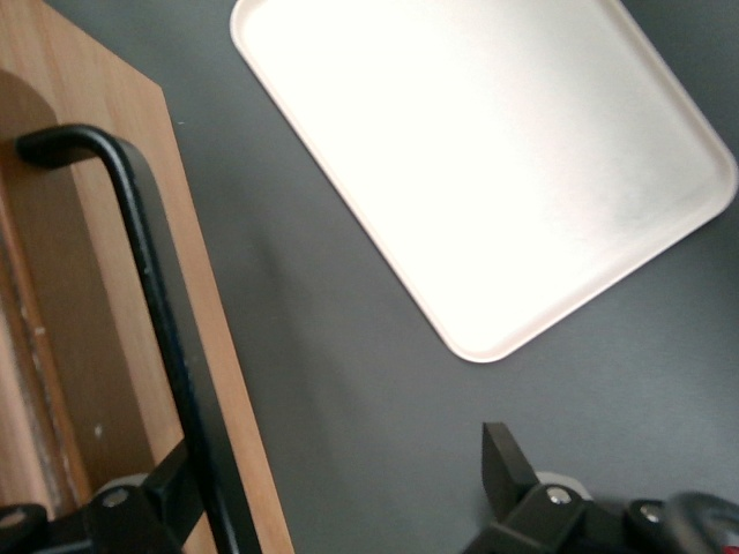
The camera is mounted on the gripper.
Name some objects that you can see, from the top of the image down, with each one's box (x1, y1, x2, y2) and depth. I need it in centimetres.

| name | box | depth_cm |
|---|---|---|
| white tray | [231, 0, 737, 362] | 37.6 |
| wooden drawer | [0, 0, 292, 554] | 12.9 |

